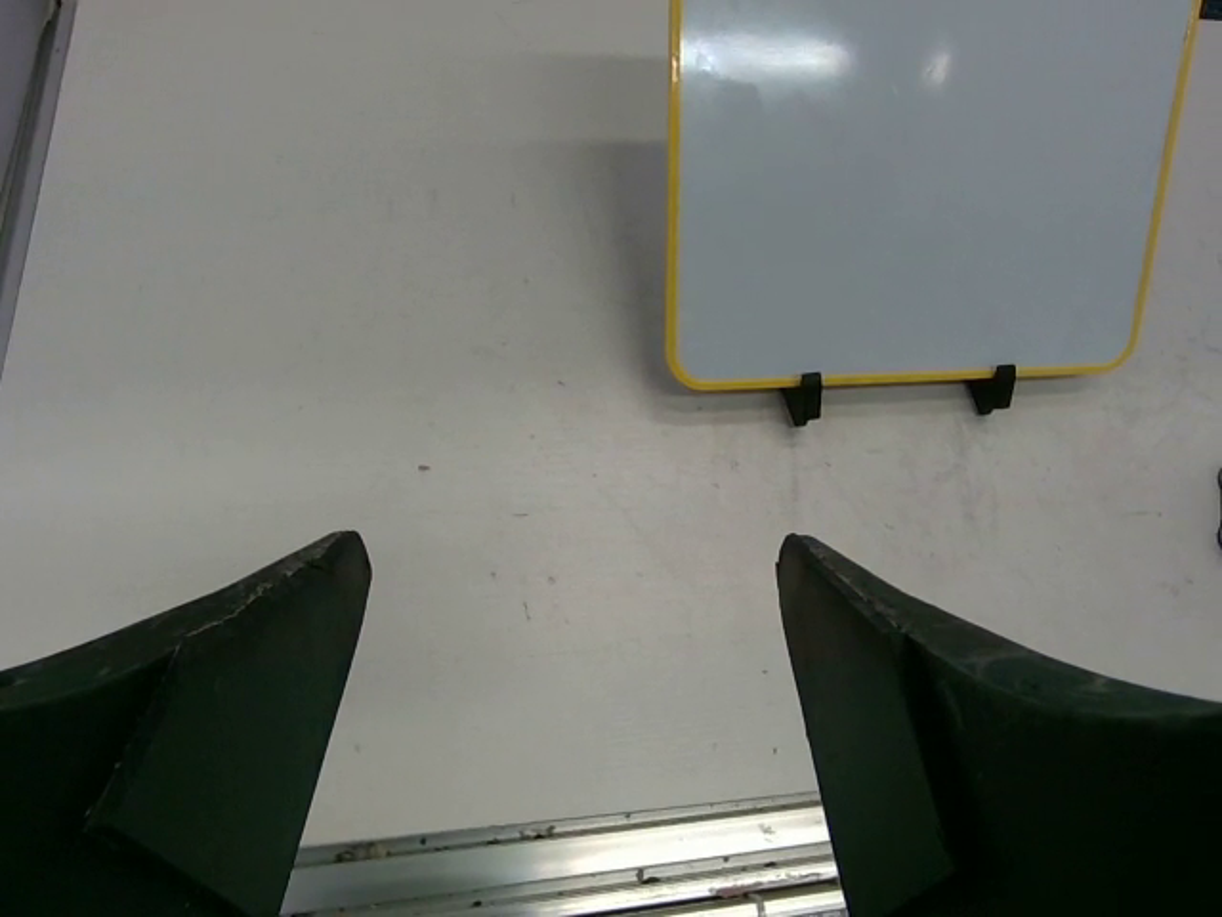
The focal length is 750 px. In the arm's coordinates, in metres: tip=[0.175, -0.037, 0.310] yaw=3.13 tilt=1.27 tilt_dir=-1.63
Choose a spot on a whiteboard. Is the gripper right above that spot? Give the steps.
Whiteboard: at (919, 182)
Going straight down, the gripper lands at: (502, 690)
Error right in the picture ≈ 0.240 m
Error up in the picture ≈ 0.305 m
Picture right, in the arm's axes = (cos(yaw), sin(yaw)) = (cos(3.13), sin(3.13)) = (-1.000, 0.012)
Picture up, in the arm's axes = (-sin(yaw), cos(yaw)) = (-0.012, -1.000)
Move = error right × picture right + error up × picture up = 0.240 × (-1.000, 0.012) + 0.305 × (-0.012, -1.000) = (-0.244, -0.302) m
Target = tip + move = (0.175, -0.037) + (-0.244, -0.302) = (-0.069, -0.339) m
Distance to move = √((-0.244)² + (-0.302)²) = 0.388 m
Lined up (within 0.02 m)? 0.388 ≥ 0.02, so no
